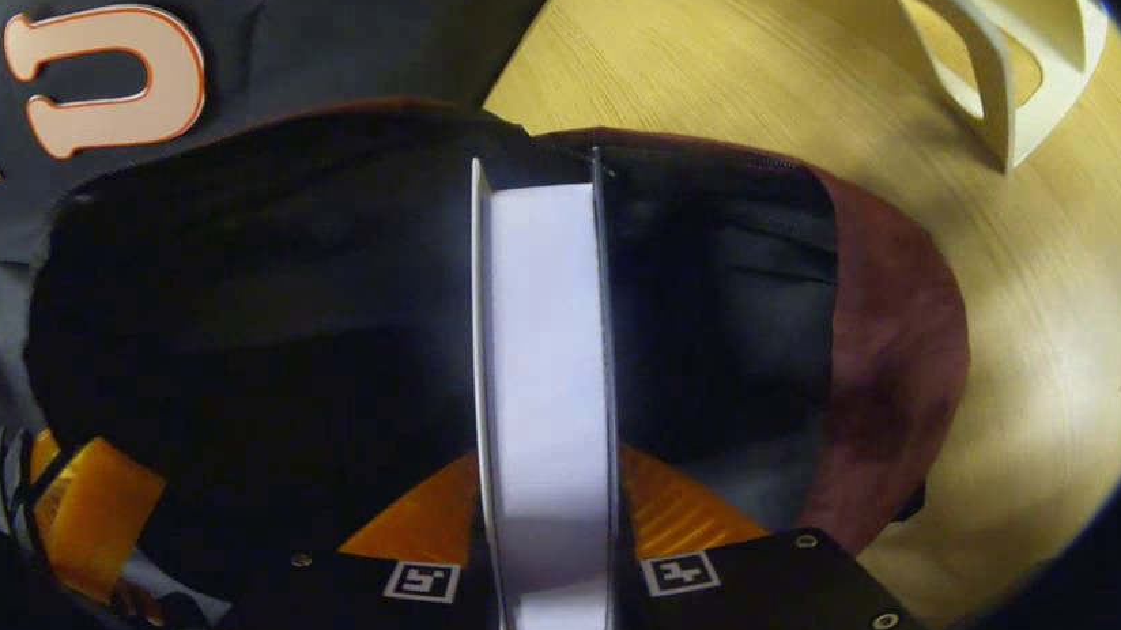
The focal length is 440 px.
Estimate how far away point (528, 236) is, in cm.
12.4
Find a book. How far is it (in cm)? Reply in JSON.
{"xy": [542, 378], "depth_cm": 11.3}
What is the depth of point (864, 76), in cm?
16.4
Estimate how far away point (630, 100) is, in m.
0.326
